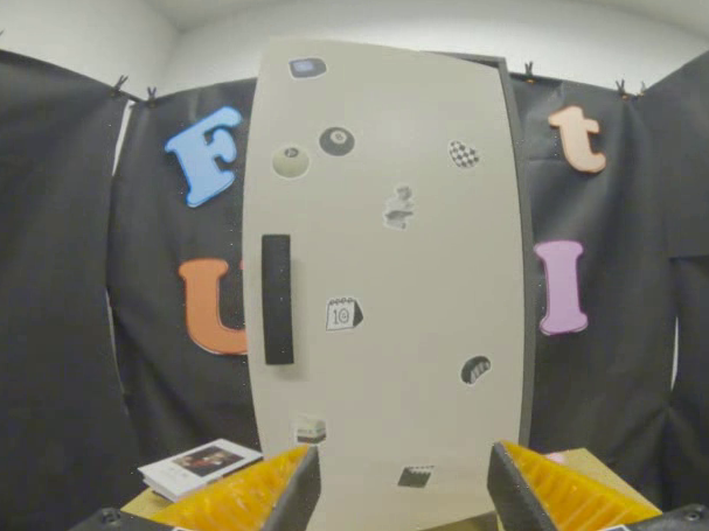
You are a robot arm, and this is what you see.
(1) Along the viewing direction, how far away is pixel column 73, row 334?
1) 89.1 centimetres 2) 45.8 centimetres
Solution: 1) 89.1 centimetres
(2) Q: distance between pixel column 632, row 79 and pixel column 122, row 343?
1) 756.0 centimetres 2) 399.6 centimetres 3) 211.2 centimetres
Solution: 3) 211.2 centimetres
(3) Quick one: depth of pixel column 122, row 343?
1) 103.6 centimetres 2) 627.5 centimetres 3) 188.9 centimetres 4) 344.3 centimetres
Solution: 1) 103.6 centimetres
